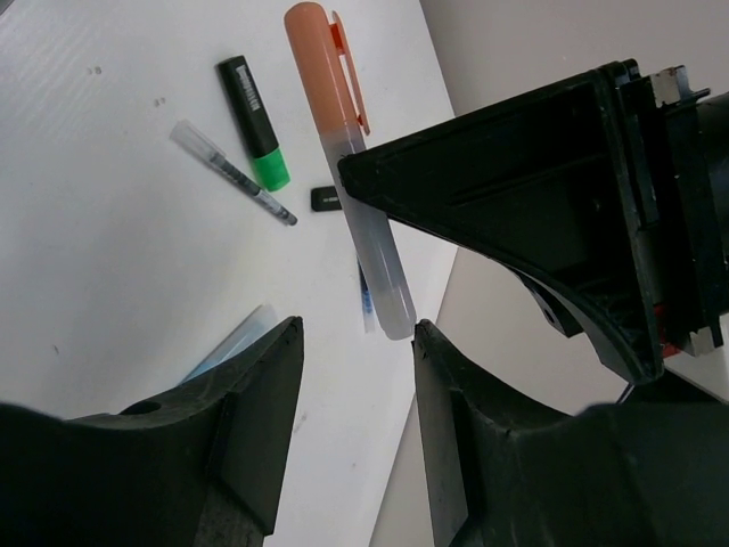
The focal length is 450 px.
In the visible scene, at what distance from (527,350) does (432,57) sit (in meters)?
0.479

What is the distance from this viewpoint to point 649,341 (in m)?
0.141

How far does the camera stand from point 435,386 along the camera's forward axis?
95 mm

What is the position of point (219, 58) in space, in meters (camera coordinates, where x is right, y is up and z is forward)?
(-0.114, 0.155, 0.325)

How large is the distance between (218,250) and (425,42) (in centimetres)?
44.9

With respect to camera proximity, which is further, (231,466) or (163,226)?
(163,226)

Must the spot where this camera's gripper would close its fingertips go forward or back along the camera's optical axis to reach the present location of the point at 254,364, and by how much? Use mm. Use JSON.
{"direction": "back", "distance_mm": 49}

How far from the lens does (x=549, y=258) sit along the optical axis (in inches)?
5.74

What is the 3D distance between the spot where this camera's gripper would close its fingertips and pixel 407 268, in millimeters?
524

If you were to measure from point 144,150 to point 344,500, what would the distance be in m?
0.502

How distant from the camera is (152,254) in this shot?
0.979 feet

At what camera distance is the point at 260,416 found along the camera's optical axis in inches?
3.81

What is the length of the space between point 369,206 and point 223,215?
228 mm

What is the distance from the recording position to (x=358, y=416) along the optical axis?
0.592m

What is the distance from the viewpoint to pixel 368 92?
1.667 feet

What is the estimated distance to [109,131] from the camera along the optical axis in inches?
10.38

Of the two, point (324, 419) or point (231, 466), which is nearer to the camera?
point (231, 466)

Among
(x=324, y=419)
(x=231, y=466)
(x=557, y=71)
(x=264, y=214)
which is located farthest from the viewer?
(x=557, y=71)

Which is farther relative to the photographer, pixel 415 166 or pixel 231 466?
pixel 415 166

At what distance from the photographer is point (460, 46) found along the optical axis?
2.278 feet

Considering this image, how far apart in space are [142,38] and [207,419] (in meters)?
0.288

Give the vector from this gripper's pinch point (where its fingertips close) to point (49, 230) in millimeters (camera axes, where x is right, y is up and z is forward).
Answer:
(-172, 41, 93)

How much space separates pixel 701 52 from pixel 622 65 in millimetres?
640

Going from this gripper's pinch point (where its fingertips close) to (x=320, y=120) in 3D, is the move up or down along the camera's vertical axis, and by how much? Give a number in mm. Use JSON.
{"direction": "up", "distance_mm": 69}

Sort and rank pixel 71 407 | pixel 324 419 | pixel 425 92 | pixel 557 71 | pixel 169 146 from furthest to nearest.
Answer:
pixel 557 71 > pixel 425 92 > pixel 324 419 > pixel 169 146 > pixel 71 407

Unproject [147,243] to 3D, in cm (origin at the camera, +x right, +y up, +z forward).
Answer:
(-15.1, 1.8, 29.5)

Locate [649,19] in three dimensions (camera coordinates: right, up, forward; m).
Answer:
(0.358, 0.325, 0.574)
